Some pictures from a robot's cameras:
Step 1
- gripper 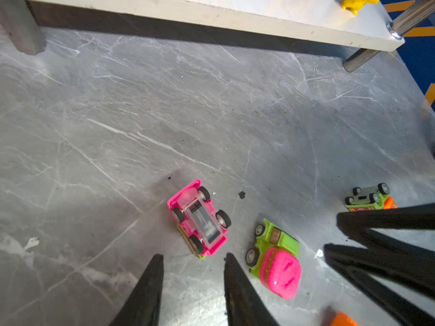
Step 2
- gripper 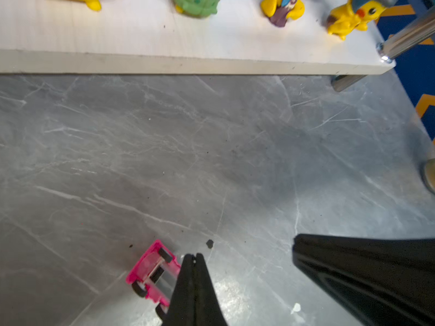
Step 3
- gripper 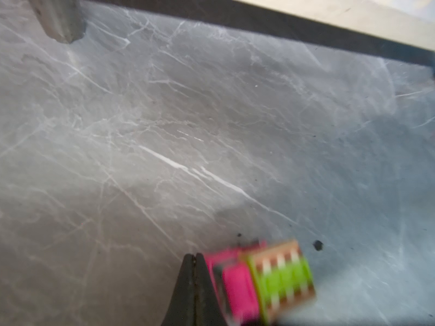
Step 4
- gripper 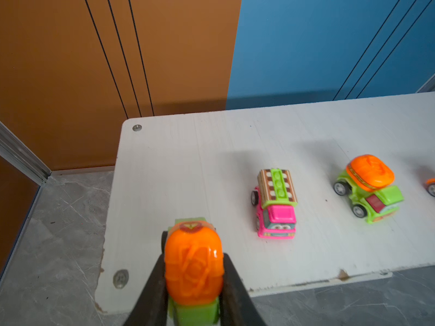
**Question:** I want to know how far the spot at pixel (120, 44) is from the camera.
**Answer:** About 345 millimeters.

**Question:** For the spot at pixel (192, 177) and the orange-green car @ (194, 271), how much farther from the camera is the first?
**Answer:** Estimated 130 millimeters.

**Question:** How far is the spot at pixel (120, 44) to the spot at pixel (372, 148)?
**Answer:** Looks like 444 millimeters.

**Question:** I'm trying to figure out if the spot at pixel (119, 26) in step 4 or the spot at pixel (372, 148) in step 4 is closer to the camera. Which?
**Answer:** Going with the spot at pixel (372, 148) in step 4.

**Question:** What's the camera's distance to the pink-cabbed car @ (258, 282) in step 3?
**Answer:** Roughly 88 millimeters.

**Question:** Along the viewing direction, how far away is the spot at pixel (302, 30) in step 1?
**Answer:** About 207 millimeters.

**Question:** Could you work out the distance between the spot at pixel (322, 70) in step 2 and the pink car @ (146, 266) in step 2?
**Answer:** roughly 255 millimeters

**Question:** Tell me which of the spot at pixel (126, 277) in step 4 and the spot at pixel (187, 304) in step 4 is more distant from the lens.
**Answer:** The spot at pixel (126, 277) in step 4 is the farther one.

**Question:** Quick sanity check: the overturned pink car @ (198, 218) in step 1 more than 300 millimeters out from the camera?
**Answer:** No

